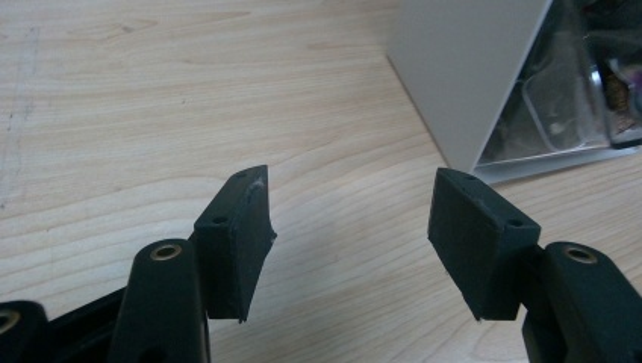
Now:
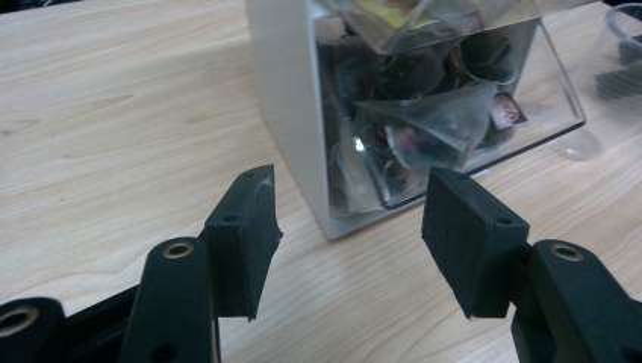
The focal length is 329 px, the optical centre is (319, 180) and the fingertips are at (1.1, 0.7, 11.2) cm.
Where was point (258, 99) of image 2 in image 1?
[381, 37]
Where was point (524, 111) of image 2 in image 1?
out of view
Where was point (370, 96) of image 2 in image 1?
[580, 28]
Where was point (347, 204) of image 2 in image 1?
[503, 153]
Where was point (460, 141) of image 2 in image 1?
out of view
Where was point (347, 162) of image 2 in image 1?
[538, 99]
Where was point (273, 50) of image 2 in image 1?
out of view
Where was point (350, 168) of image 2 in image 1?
[542, 105]
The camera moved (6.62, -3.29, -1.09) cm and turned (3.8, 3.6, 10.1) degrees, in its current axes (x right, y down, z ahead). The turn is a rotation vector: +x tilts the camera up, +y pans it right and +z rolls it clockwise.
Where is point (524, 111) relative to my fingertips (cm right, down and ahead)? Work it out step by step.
In image 1: out of view, so can't triangulate
Depth ≈ 18.3 cm
Right of the camera = (x - centre x) * depth / focal length = (524 - 319) * 18.3 / 329 = 11.4 cm
Down from the camera = (y - centre y) * depth / focal length = (111 - 180) * 18.3 / 329 = -3.8 cm
Offset = (right, down, depth) - fingertips = (11.4, -3.8, 18.3) - (1.1, 0.7, 11.2) = (10.3, -4.5, 7.1) cm
Between the fingers? no
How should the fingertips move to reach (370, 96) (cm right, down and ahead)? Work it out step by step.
In image 1: (580, 28)
Lens distortion: small
Corrected for the turn = (580, 28) rotated by (-3.8, -3.6, -10.1) degrees = (515, 21)
Parallax in x = 515 - 370 = 145 px
Pixels from centre = 515 - 319 = 196 px
Depth = (focal length * move right - pixels from centre * move ahead) / parallax = (329 * 6.62 - 196 * (-1.09)) / 145 = (2177.98 - (-213.64)) / 145 = 2391.62 / 145 = 16.5 cm
Right of the camera = (x - centre x) * depth / focal length = (370 - 319) * 16.5 / 329 = 2.6 cm
Down from the camera = (y - centre y) * depth / focal length = (96 - 180) * 16.5 / 329 = -4.2 cm
Offset = (right, down, depth) - fingertips = (2.6, -4.2, 16.5) - (1.1, 0.7, 11.2) = (1.5, -4.9, 5.3) cm
Between the fingers? no
